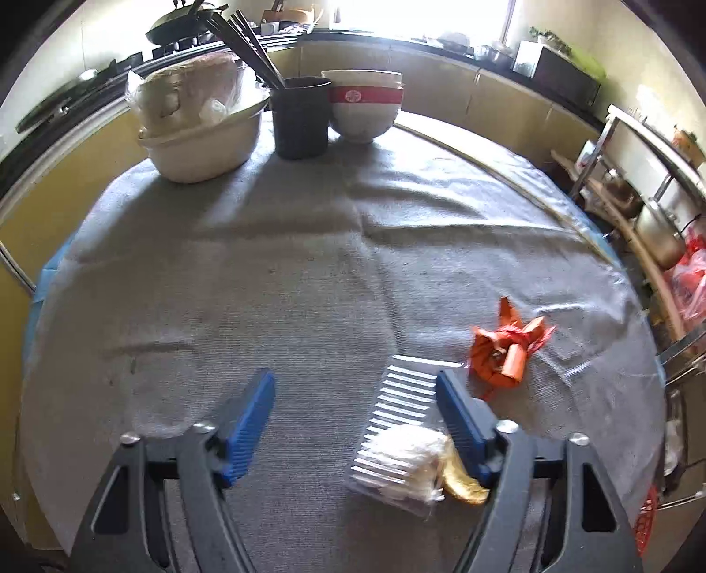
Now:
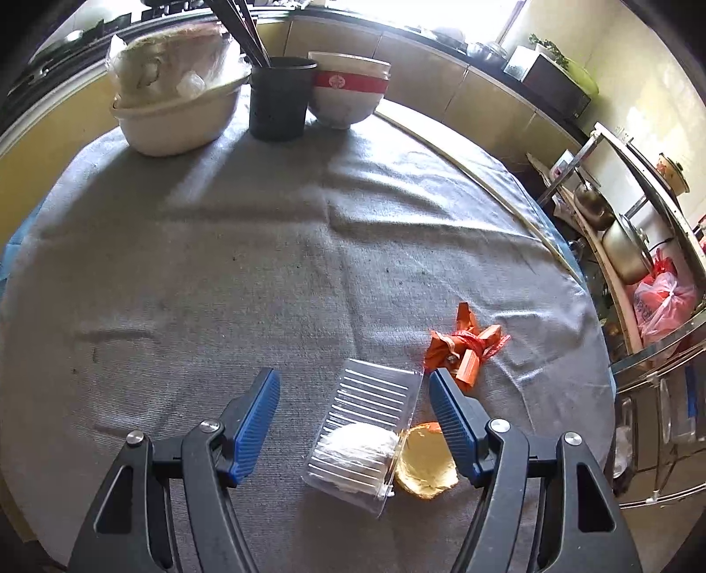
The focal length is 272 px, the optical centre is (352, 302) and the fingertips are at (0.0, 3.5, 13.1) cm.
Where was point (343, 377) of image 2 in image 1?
[385, 381]
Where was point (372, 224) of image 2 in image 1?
[405, 229]
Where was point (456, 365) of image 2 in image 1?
[502, 361]
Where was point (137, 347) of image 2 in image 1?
[175, 359]
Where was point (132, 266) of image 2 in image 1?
[169, 284]
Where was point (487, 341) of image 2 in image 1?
[531, 334]
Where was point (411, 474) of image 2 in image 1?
[460, 479]
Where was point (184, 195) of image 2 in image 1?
[217, 217]
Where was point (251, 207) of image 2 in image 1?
[284, 222]
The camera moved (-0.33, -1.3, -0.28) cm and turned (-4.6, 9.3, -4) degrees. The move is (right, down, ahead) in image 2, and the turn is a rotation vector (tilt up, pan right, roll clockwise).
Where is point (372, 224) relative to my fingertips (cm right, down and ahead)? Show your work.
In image 1: (405, 229)
Lens distortion: small
With the camera's turn undone = (405, 229) rotated by (4.6, -9.3, 4) degrees = (367, 209)
Parallax in y = 209 − 224 = -15 px
Pixels from centre = 209 − 302 = -93 px
Depth = (focal length × move down − pixels from centre × move ahead) ÷ parallax = (272 × (-1.3) − (-93) × (-0.28)) ÷ (-15) = (-353.6 − 26.04) ÷ (-15) = -379.64 ÷ (-15) = 25.3 cm
Right of the camera ≈ 1.9 cm
Down from the camera ≈ -7.5 cm
From the fingertips = (right, down, depth) − fingertips = (1.9, -7.5, 25.3) − (0.0, 3.5, 13.1) = (1.9, -11.0, 12.2) cm
Between the fingers? no
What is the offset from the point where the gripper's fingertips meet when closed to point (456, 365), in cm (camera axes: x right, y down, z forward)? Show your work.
In image 1: (502, 361)
Lens distortion: too large to triangulate
Depth by eye ≈ 18.8 cm
Right of the camera ≈ 7.8 cm
Down from the camera ≈ 4.7 cm
From the fingertips = (right, down, depth) − fingertips = (7.8, 4.7, 18.8) − (0.0, 3.5, 13.1) = (7.8, 1.2, 5.7) cm
Between the fingers? no
